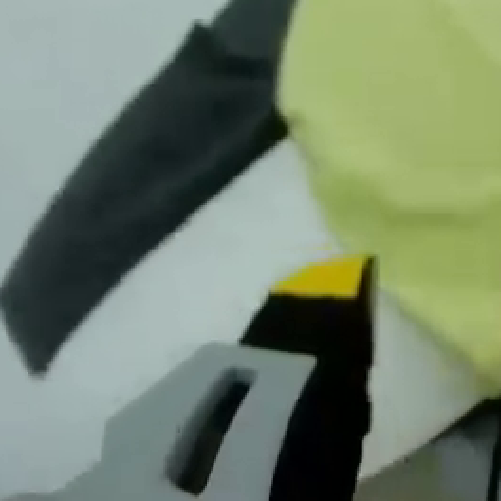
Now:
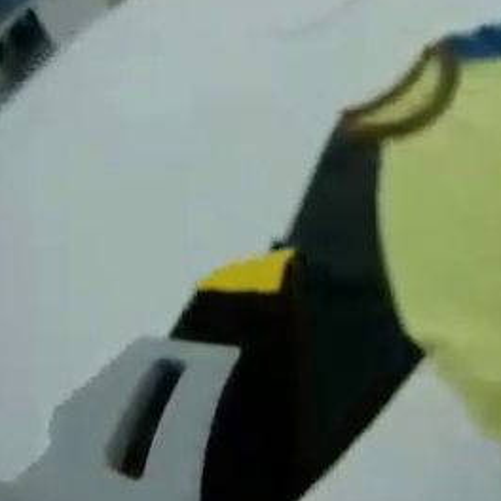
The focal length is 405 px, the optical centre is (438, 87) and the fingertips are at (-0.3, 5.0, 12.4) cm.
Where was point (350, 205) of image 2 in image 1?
[268, 2]
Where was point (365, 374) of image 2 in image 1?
[229, 144]
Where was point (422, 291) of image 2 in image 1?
[308, 81]
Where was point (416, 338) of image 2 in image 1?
[286, 116]
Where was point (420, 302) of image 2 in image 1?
[302, 89]
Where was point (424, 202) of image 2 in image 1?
[334, 10]
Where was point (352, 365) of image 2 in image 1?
[222, 132]
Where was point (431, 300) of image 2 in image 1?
[315, 91]
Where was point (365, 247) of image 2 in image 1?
[268, 37]
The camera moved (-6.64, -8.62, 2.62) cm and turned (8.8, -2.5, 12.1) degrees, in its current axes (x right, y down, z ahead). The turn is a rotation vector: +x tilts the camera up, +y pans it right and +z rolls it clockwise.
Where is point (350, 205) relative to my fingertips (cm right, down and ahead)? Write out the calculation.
Same point in image 1: (268, 2)
Lens distortion: too large to triangulate
Estimated depth ≈ 31.2 cm
Right of the camera ≈ -7.1 cm
Down from the camera ≈ 9.6 cm
Offset = (right, down, depth) − fingertips = (-7.1, 9.6, 31.2) − (-0.3, 5.0, 12.4) = (-6.8, 4.6, 18.8) cm
Between the fingers? no
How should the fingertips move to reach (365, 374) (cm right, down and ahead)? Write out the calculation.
Same point in image 1: (229, 144)
Lens distortion: too large to triangulate
Estimated depth ≈ 21.6 cm
Right of the camera ≈ -4.9 cm
Down from the camera ≈ 19.1 cm
Offset = (right, down, depth) − fingertips = (-4.9, 19.1, 21.6) − (-0.3, 5.0, 12.4) = (-4.6, 14.1, 9.2) cm
Between the fingers? no
